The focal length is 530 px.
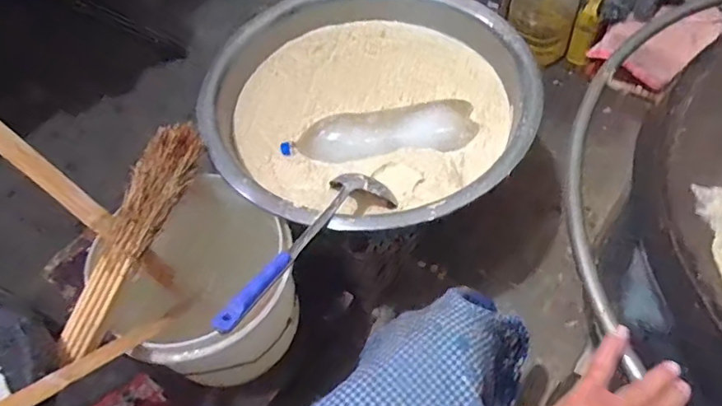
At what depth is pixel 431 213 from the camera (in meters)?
0.702

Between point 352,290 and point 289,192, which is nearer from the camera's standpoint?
point 289,192

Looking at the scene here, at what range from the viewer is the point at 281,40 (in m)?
0.975

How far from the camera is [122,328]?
0.699m

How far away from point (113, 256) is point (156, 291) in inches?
3.69

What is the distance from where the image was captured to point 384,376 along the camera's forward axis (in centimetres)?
50.7

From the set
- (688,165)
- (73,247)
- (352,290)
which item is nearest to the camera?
(688,165)

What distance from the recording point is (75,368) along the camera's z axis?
0.587 m

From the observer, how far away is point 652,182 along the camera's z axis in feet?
1.853

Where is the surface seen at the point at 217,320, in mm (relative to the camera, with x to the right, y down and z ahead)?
(-145, 119, 563)

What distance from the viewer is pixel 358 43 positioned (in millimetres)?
978

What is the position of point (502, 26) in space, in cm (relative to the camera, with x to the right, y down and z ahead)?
(24.5, -30.4, 88.6)

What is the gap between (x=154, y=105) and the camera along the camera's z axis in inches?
56.89

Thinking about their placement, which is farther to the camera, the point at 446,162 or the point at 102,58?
the point at 102,58

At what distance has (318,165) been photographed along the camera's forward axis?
865 millimetres

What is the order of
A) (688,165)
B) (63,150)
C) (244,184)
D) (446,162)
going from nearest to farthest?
(688,165) → (244,184) → (446,162) → (63,150)

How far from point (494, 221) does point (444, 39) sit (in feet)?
1.283

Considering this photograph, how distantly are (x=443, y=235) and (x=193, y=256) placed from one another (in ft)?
1.591

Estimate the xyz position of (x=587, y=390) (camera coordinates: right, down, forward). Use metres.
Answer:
(0.175, 0.145, 0.407)

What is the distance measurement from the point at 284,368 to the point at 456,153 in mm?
463

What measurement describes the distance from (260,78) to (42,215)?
2.942ft

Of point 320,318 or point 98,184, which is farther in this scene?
point 98,184

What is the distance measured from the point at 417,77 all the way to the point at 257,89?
0.285 m
